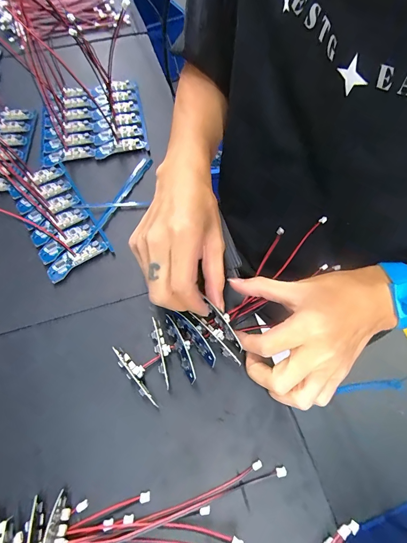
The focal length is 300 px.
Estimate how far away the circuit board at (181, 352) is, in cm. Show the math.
Endpoints: (166, 312), (195, 381)
Physical size ≈ 6.7 cm
Size in pixels = √((195 - 166)² + (381 - 312)²) = 75 px
Depth = focal length × physical size / size in pixels = 300 × 6.7 / 75 = 26.8 cm
